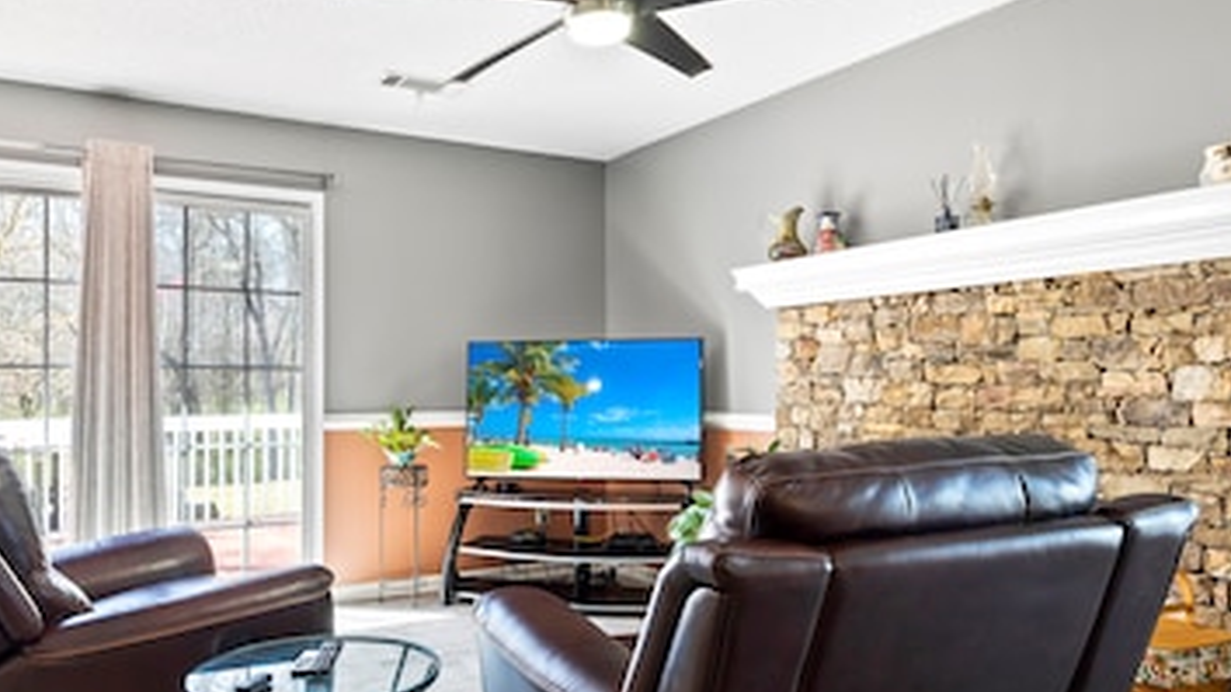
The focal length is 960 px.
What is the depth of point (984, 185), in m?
3.468
